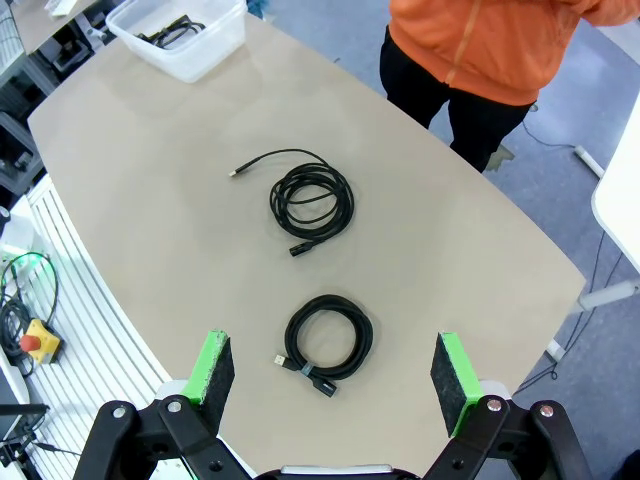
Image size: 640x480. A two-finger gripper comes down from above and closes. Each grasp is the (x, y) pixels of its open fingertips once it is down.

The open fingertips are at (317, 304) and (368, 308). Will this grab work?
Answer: No

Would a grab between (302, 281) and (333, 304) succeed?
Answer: No

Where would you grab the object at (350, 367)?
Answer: [[306, 397], [328, 352]]

